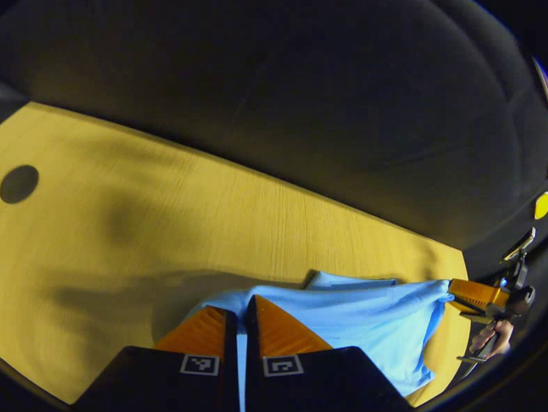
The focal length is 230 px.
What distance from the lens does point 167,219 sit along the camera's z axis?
0.20 meters

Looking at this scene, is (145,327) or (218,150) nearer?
(145,327)

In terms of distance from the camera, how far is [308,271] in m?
0.24

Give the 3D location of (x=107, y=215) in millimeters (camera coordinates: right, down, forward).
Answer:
(-154, 12, 166)

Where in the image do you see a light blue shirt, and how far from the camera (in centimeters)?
(364,322), 20.2 centimeters

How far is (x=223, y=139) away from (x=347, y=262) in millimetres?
224

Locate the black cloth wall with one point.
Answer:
(286, 80)

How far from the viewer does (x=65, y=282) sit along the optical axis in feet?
0.37

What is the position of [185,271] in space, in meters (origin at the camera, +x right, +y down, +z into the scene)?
(-0.076, 0.067, 0.178)

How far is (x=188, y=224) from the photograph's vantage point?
20.5 cm

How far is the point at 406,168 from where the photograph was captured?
199 mm

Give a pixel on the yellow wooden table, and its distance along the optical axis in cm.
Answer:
(133, 233), 17.2 cm

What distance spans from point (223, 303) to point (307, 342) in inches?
2.55

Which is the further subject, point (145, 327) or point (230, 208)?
point (230, 208)

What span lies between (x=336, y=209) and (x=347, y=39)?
10.13 inches

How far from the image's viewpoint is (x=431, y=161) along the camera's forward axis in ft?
0.58

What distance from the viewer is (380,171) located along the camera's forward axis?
214 mm

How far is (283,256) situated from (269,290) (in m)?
0.06

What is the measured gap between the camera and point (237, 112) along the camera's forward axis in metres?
0.16
